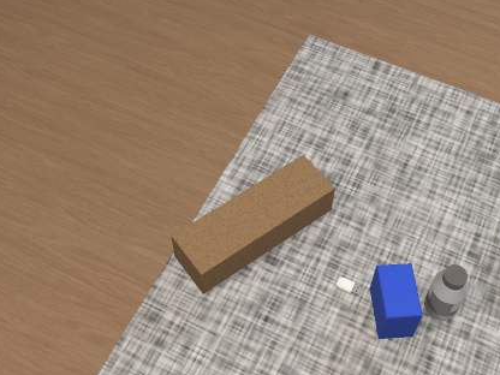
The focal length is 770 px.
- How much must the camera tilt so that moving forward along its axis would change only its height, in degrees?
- 32°
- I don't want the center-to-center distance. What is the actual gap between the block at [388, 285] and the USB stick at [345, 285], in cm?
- 1.1 centimeters
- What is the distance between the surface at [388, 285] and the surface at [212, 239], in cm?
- 24.4 centimeters
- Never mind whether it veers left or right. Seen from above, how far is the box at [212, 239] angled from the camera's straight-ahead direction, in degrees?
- 53°
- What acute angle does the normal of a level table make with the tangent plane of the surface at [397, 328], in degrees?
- 0°
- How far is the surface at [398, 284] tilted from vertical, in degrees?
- 90°
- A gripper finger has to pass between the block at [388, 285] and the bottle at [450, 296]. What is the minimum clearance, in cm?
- 2.5 centimeters
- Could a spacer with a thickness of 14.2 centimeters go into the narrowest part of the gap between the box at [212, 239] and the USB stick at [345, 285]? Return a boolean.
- false
